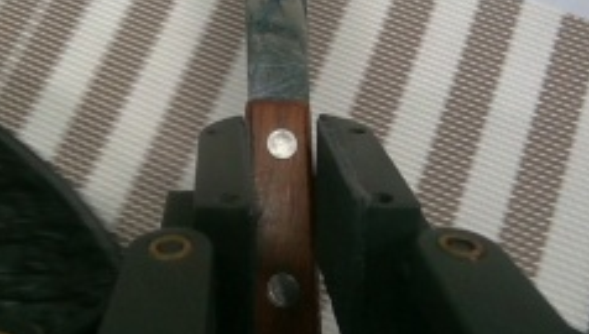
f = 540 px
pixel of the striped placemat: (501, 119)
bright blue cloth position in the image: Not visible.
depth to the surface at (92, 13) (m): 0.144
